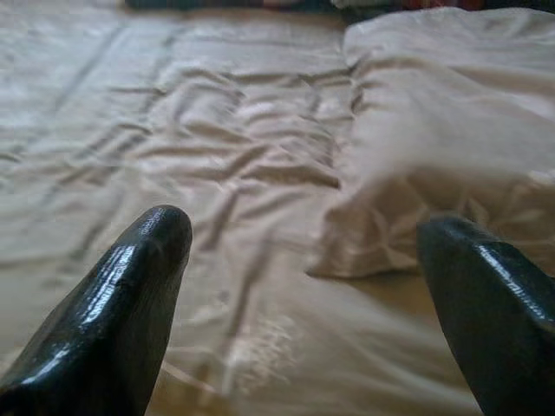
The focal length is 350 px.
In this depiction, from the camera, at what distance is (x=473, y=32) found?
1.876ft

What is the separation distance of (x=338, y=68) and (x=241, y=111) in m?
0.263

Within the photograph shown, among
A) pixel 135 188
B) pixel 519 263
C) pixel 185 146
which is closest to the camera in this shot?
pixel 519 263

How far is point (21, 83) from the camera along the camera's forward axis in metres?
0.601

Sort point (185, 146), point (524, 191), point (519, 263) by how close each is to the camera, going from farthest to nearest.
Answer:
point (185, 146) > point (524, 191) > point (519, 263)

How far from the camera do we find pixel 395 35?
588mm

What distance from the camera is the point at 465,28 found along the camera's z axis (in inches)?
23.16

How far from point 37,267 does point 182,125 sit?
0.286m

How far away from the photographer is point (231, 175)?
437 mm

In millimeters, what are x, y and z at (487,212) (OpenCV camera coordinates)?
(173, 4, 278)

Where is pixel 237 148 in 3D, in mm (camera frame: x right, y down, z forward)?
(-54, -82, 482)

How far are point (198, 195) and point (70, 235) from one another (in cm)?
13.7

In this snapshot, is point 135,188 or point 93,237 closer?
point 93,237

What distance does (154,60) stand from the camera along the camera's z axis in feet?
2.334

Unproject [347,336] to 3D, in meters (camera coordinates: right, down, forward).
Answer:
(0.059, 0.106, 0.283)

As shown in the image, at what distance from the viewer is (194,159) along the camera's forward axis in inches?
18.05

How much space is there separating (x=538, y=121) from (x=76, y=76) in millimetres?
712

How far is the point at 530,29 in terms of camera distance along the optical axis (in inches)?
22.24

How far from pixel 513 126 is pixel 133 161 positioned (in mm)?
436

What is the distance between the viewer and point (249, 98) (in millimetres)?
614

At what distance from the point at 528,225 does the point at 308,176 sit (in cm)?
24.0

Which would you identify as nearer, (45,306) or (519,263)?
(519,263)
